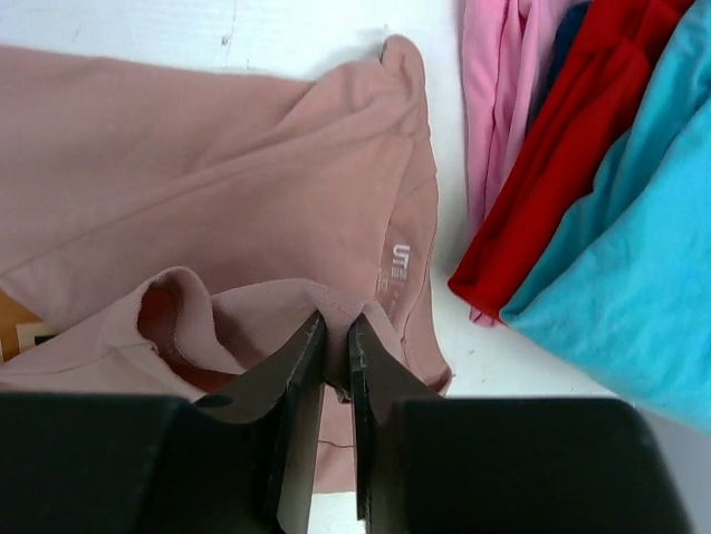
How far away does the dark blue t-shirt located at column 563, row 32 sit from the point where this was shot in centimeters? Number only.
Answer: 25.1
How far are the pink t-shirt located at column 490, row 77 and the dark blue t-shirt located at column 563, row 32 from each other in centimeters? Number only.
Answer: 4.6
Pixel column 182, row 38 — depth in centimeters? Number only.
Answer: 21.9
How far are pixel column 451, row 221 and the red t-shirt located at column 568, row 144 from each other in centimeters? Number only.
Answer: 8.5
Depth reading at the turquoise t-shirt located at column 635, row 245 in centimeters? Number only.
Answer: 20.9
